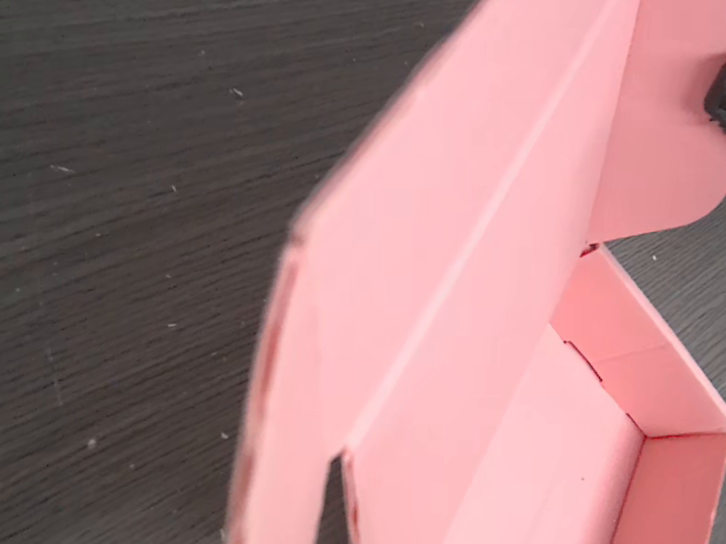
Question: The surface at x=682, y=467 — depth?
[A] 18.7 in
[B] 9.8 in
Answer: B

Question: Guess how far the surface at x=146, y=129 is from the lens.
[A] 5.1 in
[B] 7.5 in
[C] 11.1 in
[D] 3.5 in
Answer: B

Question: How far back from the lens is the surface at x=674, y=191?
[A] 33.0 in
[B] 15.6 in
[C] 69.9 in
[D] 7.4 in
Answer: D

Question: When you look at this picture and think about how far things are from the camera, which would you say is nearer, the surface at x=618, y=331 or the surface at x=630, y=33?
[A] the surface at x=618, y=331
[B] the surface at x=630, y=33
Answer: B

